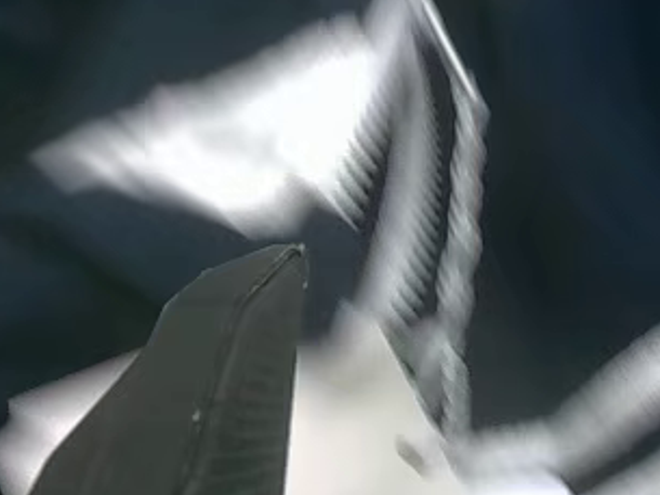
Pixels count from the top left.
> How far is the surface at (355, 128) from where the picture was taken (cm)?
The distance from the camera to the surface at (355, 128) is 20.4 centimeters.
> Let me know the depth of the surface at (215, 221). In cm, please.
From where the picture was taken, the surface at (215, 221) is about 19.2 centimeters away.
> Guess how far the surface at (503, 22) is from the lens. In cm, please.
The scene depth at the surface at (503, 22) is 21.5 centimeters.
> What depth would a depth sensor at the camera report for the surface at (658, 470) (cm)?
The distance from the camera to the surface at (658, 470) comes out to 17.5 centimeters.
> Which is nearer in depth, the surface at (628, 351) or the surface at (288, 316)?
In this photo, of the surface at (628, 351) and the surface at (288, 316), the one closer to the camera is the surface at (288, 316).
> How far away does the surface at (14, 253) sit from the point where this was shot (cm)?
The surface at (14, 253) is at a depth of 19.0 centimeters.
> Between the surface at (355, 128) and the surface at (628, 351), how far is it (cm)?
The vector from the surface at (628, 351) to the surface at (355, 128) has a length of 8.1 centimeters.
